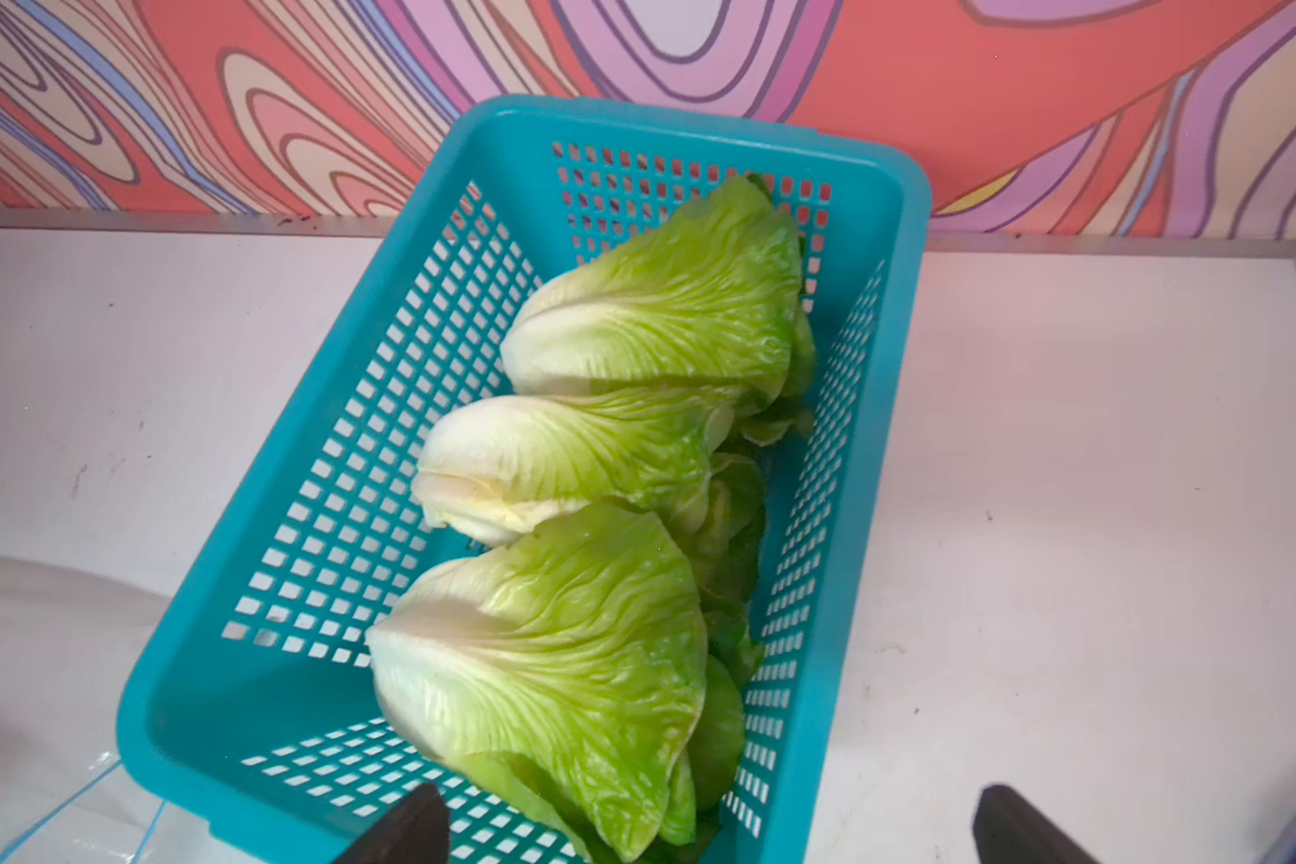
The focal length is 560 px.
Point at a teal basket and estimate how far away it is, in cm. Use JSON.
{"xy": [188, 733], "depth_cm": 22.2}
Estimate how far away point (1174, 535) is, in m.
0.311
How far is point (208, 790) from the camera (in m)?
0.203
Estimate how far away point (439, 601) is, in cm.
25.0
